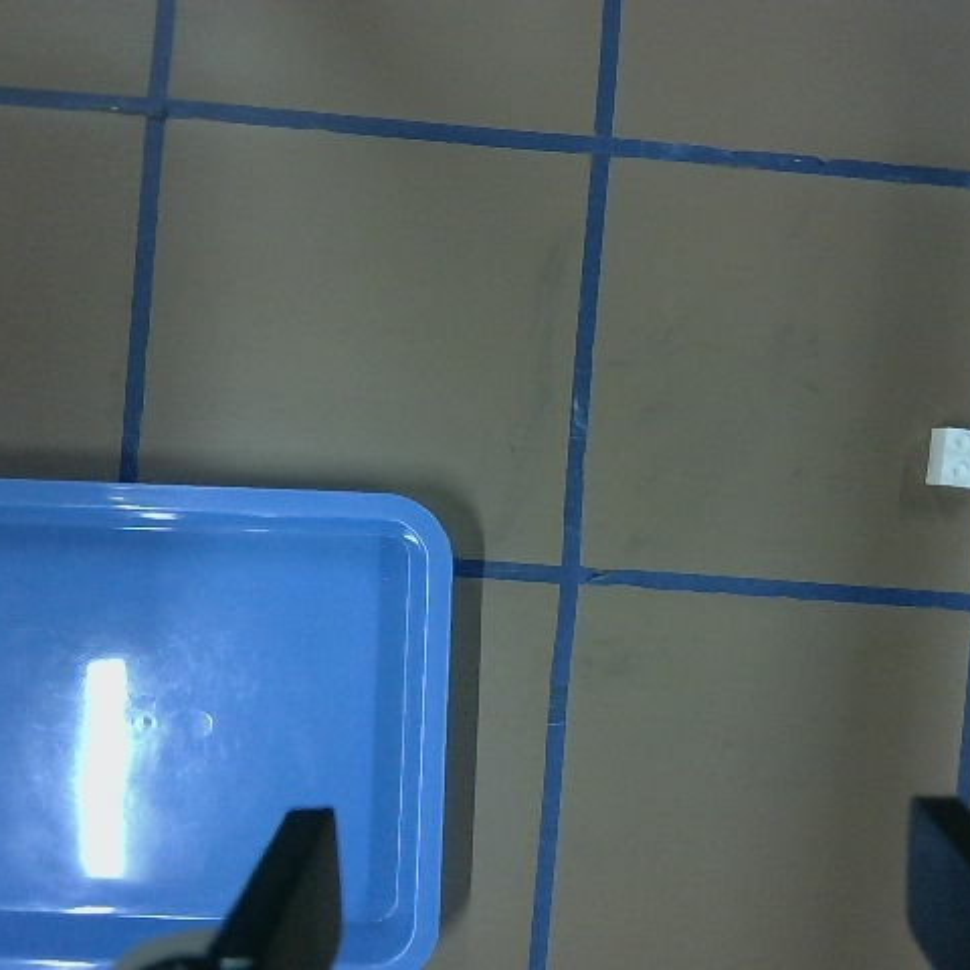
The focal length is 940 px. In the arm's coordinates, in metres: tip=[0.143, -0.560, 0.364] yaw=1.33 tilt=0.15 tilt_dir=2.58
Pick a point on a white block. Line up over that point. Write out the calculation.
White block: pixel (962, 455)
Going straight down, the gripper lands at: (541, 612)
Offset right in the image ≈ 0.236 m
Offset up in the image ≈ 0.082 m
Image right, in the arm's axes = (cos(yaw), sin(yaw)) = (cos(1.33), sin(1.33)) = (0.238, 0.971)
Image up, in the arm's axes = (-sin(yaw), cos(yaw)) = (-0.971, 0.238)
Move = offset right × image right + offset up × image up = 0.236 × (0.238, 0.971) + 0.082 × (-0.971, 0.238) = (-0.023, 0.249) m
New position = tip + move = (0.143, -0.560) + (-0.023, 0.249) = (0.120, -0.311) m
Distance to move = √((-0.023)² + 0.249²) = 0.250 m
Lined up before the move (within 0.02 m)? 0.250 ≥ 0.02, so no
